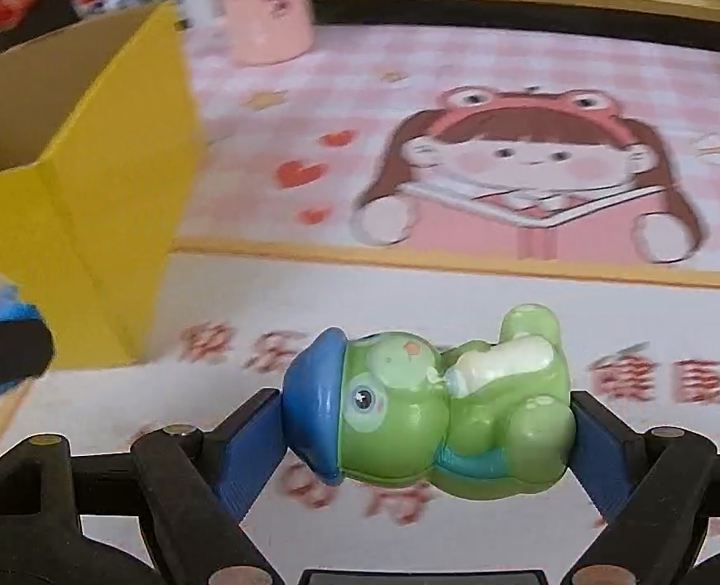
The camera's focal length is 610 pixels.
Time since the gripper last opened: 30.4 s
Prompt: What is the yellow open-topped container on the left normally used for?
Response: It is normally used for holding or storing things.

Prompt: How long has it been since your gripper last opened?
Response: It has been 30.4 seconds since your gripper last opened.

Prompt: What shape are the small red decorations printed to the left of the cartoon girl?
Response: They are heart-shaped.

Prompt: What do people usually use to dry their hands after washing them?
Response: A towel

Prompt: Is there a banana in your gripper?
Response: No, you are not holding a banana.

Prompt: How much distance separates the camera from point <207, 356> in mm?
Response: 295 mm from the camera.

